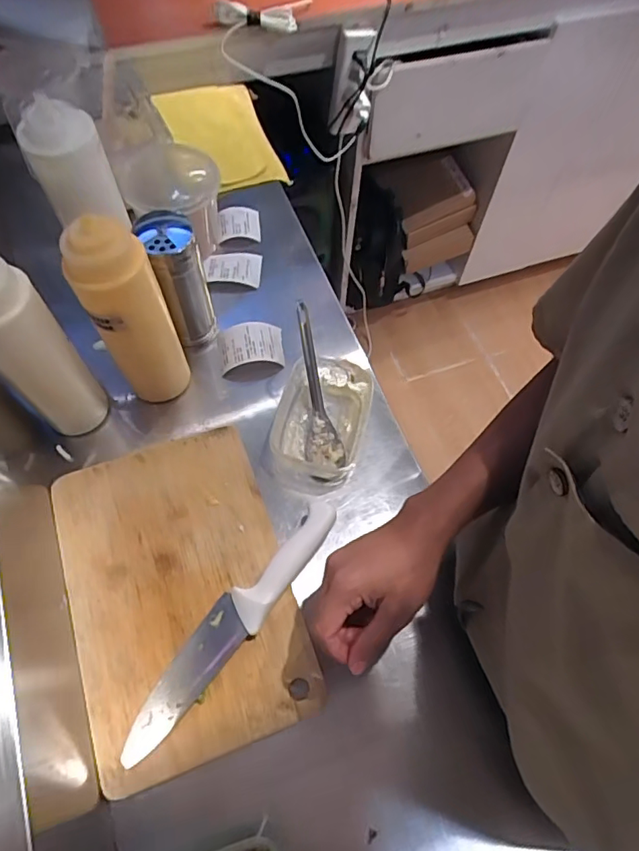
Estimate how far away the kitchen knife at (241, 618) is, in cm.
48.0
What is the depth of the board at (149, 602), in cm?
50.6
